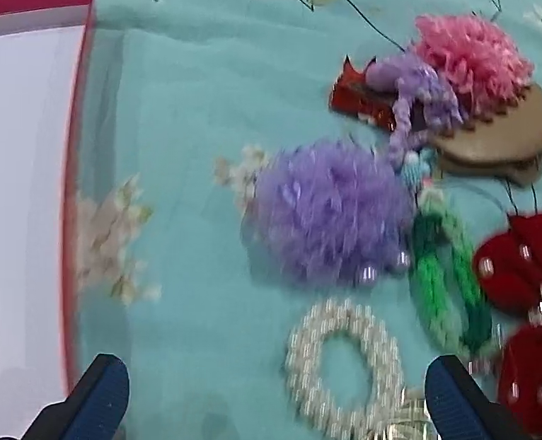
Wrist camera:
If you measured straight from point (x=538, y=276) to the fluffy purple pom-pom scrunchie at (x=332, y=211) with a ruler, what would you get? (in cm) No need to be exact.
It's about 11 cm.
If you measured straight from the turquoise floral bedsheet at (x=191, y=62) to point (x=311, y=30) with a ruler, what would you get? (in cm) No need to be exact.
It's about 9 cm.
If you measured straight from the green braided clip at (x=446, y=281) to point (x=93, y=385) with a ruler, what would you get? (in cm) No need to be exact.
It's about 17 cm.
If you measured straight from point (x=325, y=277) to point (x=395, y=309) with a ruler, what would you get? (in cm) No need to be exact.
It's about 4 cm.
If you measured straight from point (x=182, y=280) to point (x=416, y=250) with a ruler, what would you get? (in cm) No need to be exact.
It's about 11 cm.
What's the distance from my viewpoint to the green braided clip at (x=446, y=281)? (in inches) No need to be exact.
That's 8 in.
